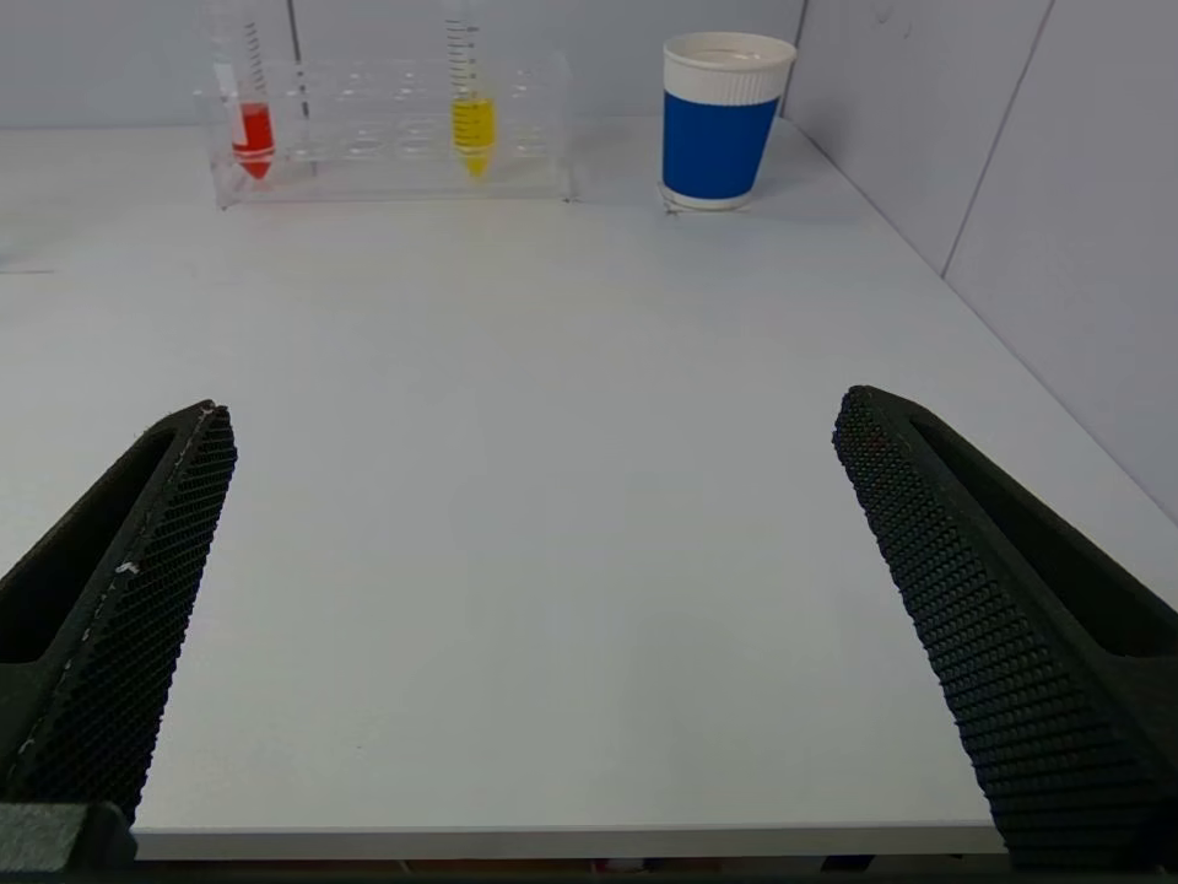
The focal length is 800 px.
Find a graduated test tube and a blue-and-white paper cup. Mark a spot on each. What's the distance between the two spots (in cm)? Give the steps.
Graduated test tube: pixel (470, 96), depth ≈ 50.7 cm
Blue-and-white paper cup: pixel (727, 69), depth ≈ 44.9 cm
Offset in the image plane ≈ 14.6 cm
Depth offset = 50.7 - 44.9 = 5.8 cm
Distance = √(offset in the image plane² + depth offset²) = √(14.6² + 5.8²) = 15.7 cm
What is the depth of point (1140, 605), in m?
0.078
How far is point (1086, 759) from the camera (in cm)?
7.1
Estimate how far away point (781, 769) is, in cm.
22.2
